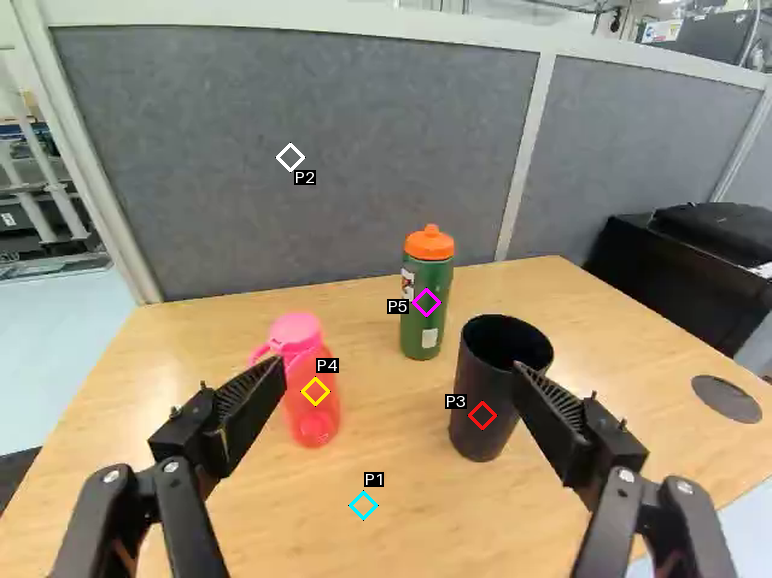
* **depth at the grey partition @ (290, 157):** 0.55m
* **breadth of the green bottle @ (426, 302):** 0.07m
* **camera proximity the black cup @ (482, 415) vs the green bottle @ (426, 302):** the black cup
